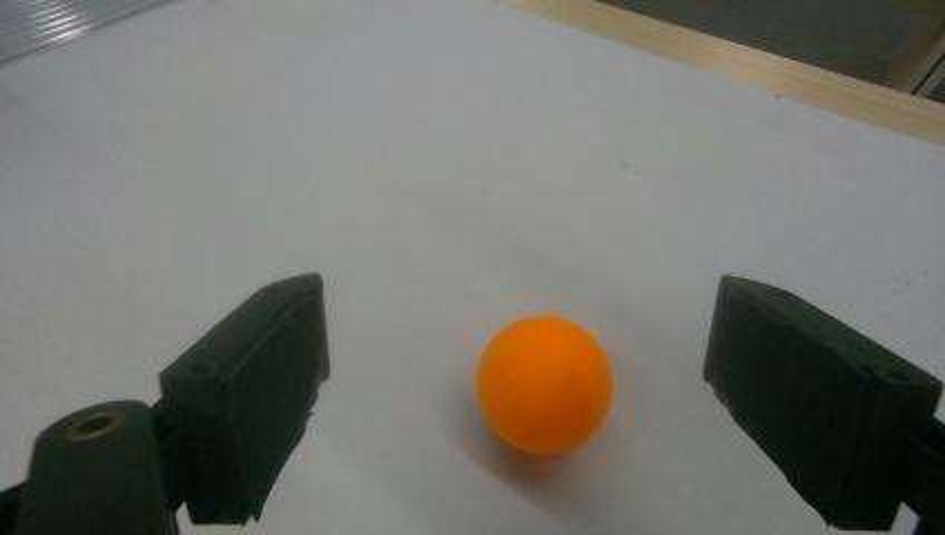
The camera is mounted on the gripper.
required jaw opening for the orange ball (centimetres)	3.9
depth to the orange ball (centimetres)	13.5
